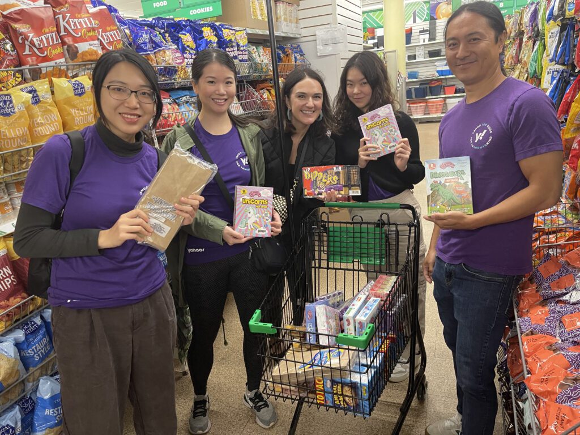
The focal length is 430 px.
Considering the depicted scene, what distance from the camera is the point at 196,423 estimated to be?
2293 millimetres

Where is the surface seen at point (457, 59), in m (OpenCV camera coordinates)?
(0.59, -0.55, 1.52)

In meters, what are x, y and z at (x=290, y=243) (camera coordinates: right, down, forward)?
(0.00, 0.13, 2.23)

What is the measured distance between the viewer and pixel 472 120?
152 centimetres

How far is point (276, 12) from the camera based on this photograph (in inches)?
199

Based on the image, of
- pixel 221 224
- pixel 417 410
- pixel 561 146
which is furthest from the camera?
pixel 417 410

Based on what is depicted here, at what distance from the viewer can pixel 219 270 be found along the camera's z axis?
207cm

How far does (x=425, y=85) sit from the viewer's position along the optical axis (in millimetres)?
14047

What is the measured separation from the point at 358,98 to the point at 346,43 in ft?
12.8

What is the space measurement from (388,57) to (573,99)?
26.1 feet

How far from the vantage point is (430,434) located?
2125mm

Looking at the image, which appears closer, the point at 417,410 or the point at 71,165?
the point at 71,165

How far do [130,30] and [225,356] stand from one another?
222 cm

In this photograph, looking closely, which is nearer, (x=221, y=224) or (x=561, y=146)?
(x=561, y=146)

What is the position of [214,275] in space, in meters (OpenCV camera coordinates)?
(-0.36, 0.28, 2.07)

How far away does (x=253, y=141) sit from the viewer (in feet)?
6.91

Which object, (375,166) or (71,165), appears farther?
(375,166)

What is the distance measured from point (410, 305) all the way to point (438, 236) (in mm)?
332

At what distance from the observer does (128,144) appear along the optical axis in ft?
5.06

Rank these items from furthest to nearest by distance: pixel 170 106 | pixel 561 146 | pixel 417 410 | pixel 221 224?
pixel 170 106 → pixel 417 410 → pixel 221 224 → pixel 561 146

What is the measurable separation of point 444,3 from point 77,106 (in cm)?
1413

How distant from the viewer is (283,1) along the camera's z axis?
5156 mm

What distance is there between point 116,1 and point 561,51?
665 centimetres
